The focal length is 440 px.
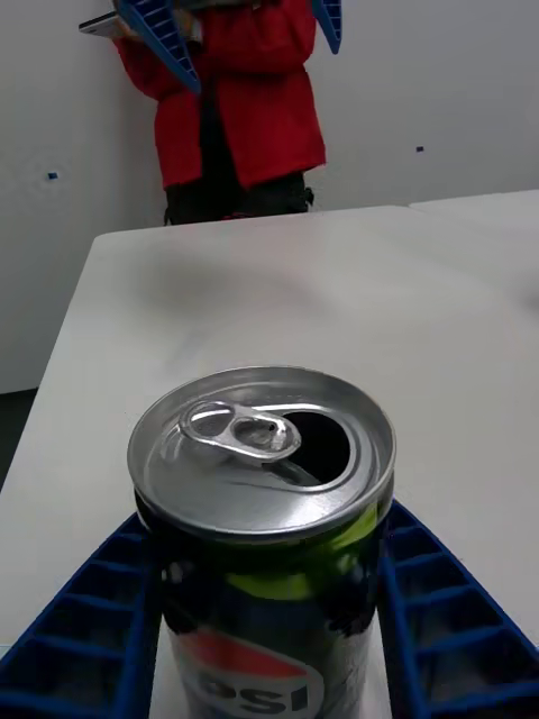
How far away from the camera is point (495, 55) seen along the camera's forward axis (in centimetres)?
153.7

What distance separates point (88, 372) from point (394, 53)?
5.522 feet

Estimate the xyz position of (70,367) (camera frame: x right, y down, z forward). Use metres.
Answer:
(-0.146, 0.004, 0.329)

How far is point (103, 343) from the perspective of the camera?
0.364 metres

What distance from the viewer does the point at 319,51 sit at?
4.766 ft

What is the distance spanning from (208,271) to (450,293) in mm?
271

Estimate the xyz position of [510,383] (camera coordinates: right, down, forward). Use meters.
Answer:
(0.164, 0.014, 0.293)

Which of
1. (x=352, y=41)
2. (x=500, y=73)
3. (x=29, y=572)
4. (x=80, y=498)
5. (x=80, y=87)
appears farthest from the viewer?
(x=500, y=73)

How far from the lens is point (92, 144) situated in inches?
53.16

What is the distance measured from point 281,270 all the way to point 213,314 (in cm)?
14.8

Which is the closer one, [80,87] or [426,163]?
[80,87]

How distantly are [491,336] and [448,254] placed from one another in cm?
25.0

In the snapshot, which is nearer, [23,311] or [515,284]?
[515,284]

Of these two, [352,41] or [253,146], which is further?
[352,41]

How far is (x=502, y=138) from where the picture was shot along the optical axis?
1.679 m

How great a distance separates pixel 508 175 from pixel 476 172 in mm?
138

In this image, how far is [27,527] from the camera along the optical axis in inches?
7.72

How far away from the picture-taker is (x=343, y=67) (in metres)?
1.487

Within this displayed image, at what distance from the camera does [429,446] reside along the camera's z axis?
236mm

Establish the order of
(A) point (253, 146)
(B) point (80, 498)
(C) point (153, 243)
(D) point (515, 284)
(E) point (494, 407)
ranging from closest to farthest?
1. (B) point (80, 498)
2. (E) point (494, 407)
3. (D) point (515, 284)
4. (C) point (153, 243)
5. (A) point (253, 146)

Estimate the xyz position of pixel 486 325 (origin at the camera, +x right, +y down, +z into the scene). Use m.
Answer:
(0.190, -0.032, 0.376)

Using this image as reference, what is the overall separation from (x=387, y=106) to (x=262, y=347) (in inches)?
62.58

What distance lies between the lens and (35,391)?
1725 millimetres
